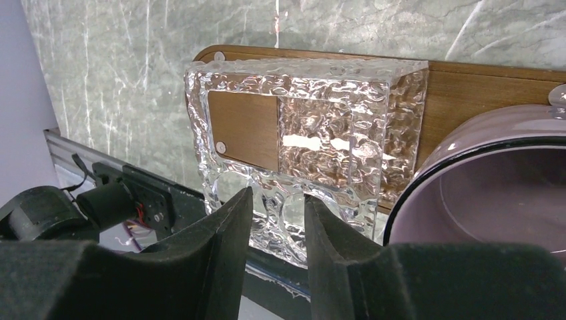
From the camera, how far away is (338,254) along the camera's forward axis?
0.068m

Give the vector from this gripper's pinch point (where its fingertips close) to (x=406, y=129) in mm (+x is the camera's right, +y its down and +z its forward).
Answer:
(75, -36, 20)

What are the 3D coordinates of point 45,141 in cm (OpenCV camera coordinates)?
(-49.9, -3.5, 58.9)

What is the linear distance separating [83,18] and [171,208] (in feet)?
0.915

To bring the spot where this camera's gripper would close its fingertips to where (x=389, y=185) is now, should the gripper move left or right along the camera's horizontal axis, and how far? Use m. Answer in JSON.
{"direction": "right", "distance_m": 0.070}

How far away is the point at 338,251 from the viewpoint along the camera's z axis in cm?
7.1

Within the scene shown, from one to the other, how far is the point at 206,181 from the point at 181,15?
7.99 inches

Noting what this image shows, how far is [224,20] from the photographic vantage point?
25.6 cm

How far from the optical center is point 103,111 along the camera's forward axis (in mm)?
428

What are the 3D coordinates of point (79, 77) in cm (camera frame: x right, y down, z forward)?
(-31.7, -12.4, 43.5)

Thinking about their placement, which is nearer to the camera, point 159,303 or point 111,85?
point 159,303

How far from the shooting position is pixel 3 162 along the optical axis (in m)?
0.541

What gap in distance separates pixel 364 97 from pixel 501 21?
11.1 cm

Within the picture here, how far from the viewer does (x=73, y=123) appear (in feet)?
1.642

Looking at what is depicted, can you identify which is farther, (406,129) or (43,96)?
(43,96)

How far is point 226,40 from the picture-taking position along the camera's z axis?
10.29 inches

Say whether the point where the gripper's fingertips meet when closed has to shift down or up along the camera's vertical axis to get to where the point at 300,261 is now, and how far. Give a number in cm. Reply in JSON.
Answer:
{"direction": "down", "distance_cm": 3.4}

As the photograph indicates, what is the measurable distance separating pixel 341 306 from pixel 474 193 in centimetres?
14.0

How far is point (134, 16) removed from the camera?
0.322 m

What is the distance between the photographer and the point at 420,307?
0.095 feet

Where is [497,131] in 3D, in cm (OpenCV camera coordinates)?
(6.4, -0.8, 8.8)

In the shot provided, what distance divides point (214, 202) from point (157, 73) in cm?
23.2

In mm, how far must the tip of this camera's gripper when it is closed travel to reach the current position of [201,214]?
245

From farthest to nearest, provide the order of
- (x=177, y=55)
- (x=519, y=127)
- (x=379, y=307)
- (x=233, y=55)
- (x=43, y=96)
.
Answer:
1. (x=43, y=96)
2. (x=177, y=55)
3. (x=233, y=55)
4. (x=519, y=127)
5. (x=379, y=307)

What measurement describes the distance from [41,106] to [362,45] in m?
0.653

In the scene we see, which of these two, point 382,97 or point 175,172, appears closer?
point 382,97

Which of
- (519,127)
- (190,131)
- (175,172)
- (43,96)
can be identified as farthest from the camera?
(43,96)
